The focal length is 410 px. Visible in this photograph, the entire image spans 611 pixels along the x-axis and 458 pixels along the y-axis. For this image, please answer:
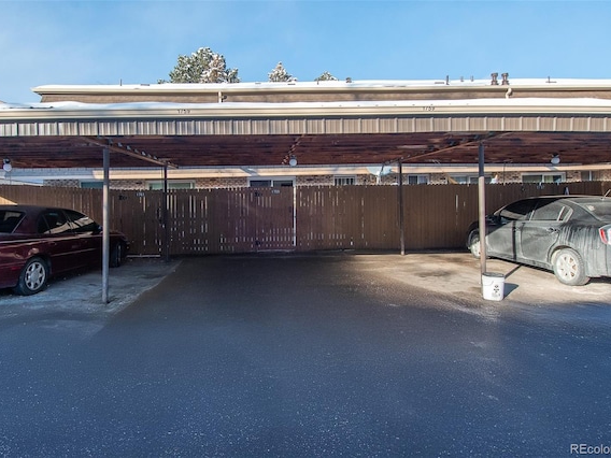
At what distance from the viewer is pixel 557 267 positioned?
769cm

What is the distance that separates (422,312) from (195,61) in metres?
39.0

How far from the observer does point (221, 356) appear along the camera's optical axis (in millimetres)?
4191

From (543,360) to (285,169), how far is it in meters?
12.7

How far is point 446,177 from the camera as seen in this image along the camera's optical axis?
54.0 ft

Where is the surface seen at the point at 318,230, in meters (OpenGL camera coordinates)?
(0.41, -0.05, -12.77)

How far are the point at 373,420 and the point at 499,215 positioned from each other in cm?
815

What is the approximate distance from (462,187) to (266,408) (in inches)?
449

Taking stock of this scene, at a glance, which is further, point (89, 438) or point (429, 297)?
point (429, 297)

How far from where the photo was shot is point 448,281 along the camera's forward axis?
800 centimetres

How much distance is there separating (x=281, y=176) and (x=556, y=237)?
33.7ft

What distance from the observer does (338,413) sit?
309cm

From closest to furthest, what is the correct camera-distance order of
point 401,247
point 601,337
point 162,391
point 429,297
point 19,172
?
point 162,391
point 601,337
point 429,297
point 401,247
point 19,172

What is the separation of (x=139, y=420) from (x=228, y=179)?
1382 cm

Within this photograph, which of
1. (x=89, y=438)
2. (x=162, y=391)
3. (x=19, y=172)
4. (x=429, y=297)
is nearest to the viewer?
(x=89, y=438)

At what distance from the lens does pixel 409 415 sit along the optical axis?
3.06 meters

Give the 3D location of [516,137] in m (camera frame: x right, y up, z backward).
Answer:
(3.81, 1.66, -7.48)

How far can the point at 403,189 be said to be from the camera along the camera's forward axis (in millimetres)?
12749

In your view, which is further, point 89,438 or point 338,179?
point 338,179

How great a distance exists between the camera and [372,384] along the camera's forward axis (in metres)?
3.56

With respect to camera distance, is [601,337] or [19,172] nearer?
[601,337]

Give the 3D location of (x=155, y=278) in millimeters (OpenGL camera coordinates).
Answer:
(-3145, -1046, -8490)

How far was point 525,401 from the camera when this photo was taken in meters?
3.29
